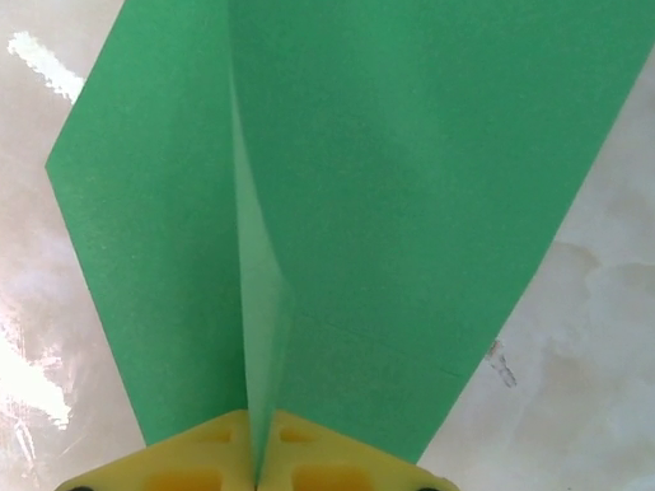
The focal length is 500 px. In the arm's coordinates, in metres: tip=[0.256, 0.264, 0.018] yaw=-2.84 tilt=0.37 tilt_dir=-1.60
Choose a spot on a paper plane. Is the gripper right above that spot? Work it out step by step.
Paper plane: pixel (396, 190)
Spot straight below the gripper: (252, 409)
Offset right in the picture ≈ 0.029 m
Offset up in the picture ≈ 0.045 m
Picture right, in the arm's axes = (cos(yaw), sin(yaw)) = (cos(-2.84), sin(-2.84)) = (-0.955, -0.297)
Picture up, in the arm's axes = (-sin(yaw), cos(yaw)) = (0.297, -0.955)
Move = offset right × picture right + offset up × picture up = 0.029 × (-0.955, -0.297) + 0.045 × (0.297, -0.955) = (-0.014, -0.052) m
New position = tip + move = (0.256, 0.264) + (-0.014, -0.052) = (0.242, 0.212) m
Distance to move = √((-0.014)² + (-0.052)²) = 0.054 m
Lined up (within 0.02 m)? 0.054 ≥ 0.02, so no
